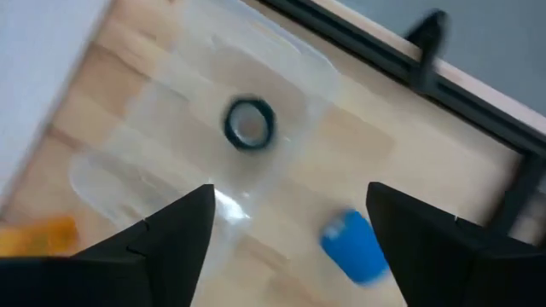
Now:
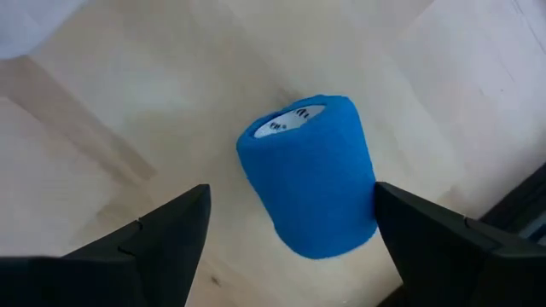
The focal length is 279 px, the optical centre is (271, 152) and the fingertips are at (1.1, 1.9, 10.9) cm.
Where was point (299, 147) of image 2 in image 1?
[349, 237]
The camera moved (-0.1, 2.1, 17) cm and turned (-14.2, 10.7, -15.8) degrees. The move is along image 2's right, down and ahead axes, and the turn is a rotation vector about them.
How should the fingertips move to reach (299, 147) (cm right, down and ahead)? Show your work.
In image 1: (349, 237)
Lens distortion: small, but there's too little parallax to triangulate reliably
Depth by eye ≈ 9.3 cm
Right of the camera = (x - centre x) * depth / focal length = (299 - 271) * 9.3 / 279 = 0.9 cm
Down from the camera = (y - centre y) * depth / focal length = (147 - 152) * 9.3 / 279 = -0.2 cm
Offset = (right, down, depth) - fingertips = (0.9, -0.2, 9.3) - (1.1, 1.9, 10.9) = (-0.2, -2.1, -1.6) cm
Between the fingers? no
